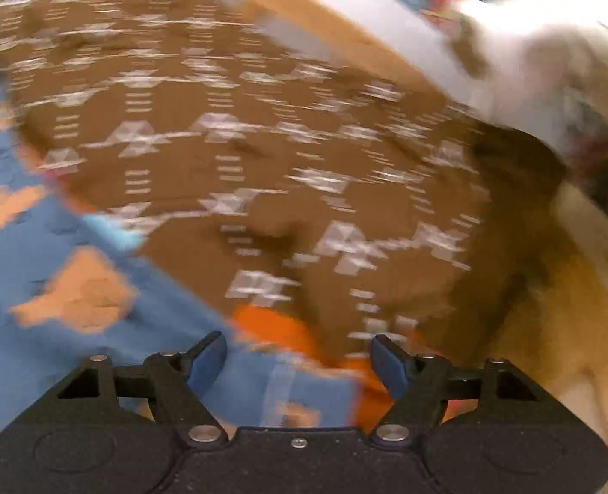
Kindly provide the distance between point 506,377 and point 270,178. [centimeters] Return JSON.
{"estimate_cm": 19.8}

When you look at this picture and think about how far things are from the camera, which would you say is nearer, point 95,194 or point 325,145? Return JSON.
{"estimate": "point 95,194"}

What distance is point 370,326 from the camera at? [centimeters] Return JSON.
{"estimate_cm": 16.3}

